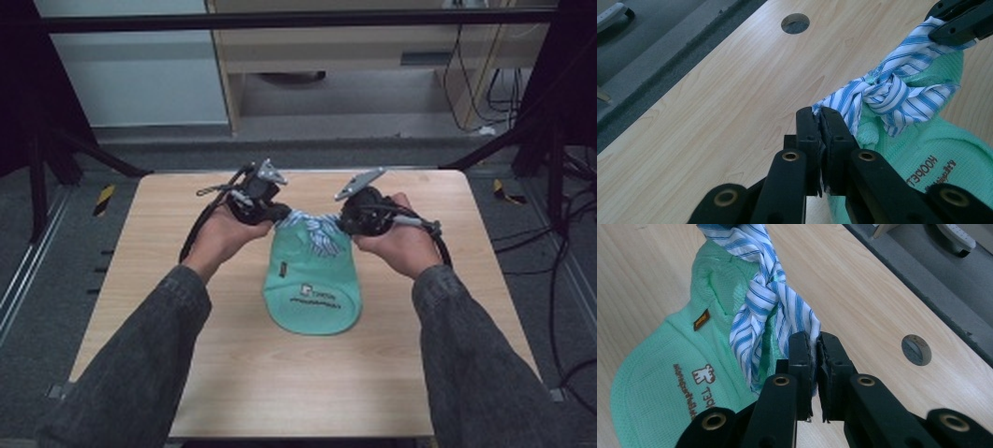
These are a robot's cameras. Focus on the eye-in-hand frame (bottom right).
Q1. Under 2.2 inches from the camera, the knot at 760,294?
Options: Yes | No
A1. No

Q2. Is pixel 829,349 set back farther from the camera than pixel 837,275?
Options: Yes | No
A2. No

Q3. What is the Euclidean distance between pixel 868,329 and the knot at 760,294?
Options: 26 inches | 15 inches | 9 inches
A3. 9 inches

